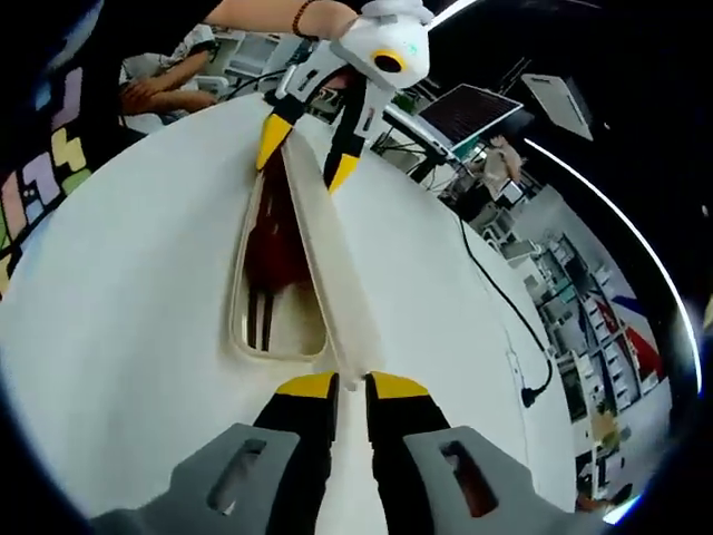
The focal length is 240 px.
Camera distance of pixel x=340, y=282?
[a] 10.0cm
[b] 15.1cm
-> [b]
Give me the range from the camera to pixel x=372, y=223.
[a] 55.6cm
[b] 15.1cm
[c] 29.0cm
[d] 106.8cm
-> [c]
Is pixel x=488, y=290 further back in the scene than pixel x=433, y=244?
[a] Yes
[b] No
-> [a]
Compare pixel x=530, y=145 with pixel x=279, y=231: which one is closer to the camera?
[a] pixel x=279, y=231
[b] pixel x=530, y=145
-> [a]
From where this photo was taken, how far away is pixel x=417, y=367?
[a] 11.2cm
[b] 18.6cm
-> [b]
